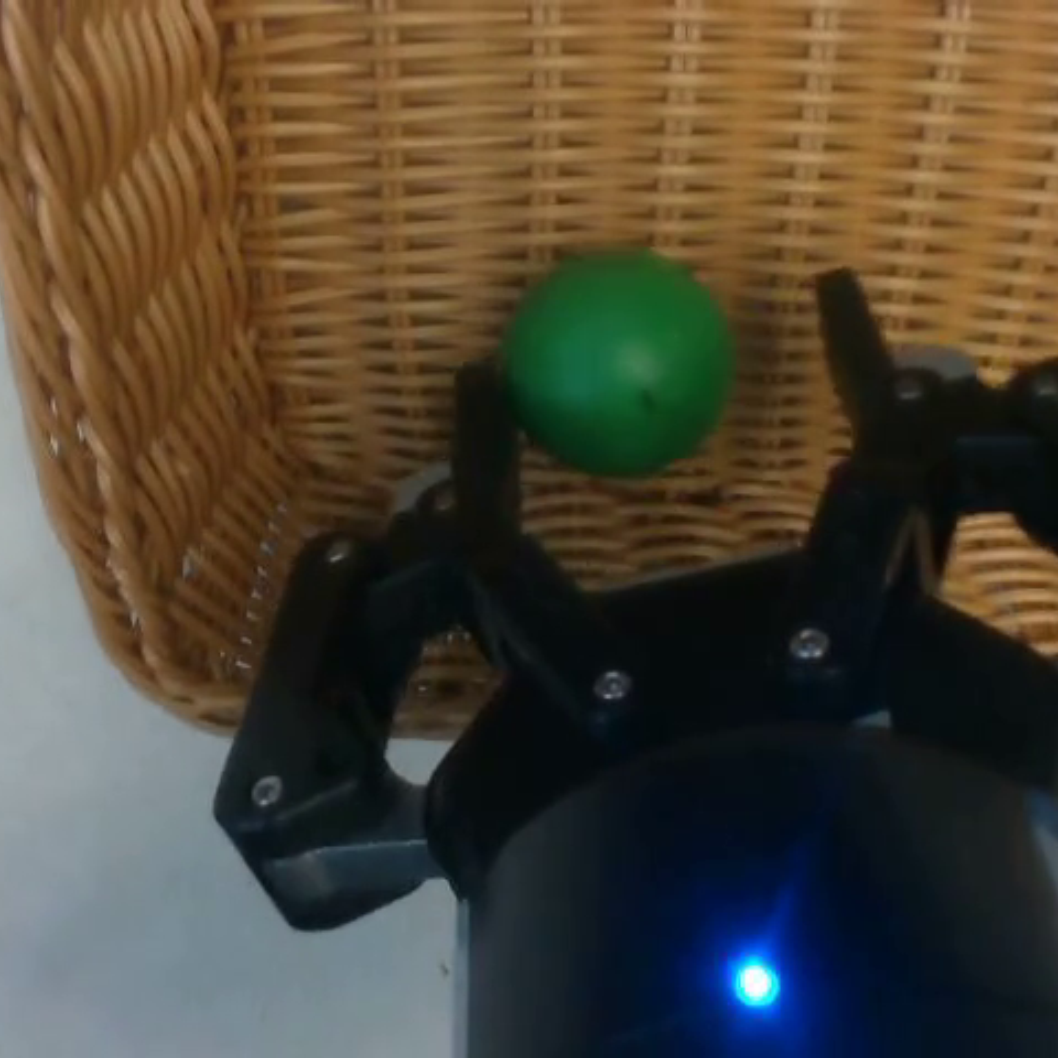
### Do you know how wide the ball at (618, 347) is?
4 cm or so.

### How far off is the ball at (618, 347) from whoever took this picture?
Approximately 22 cm.

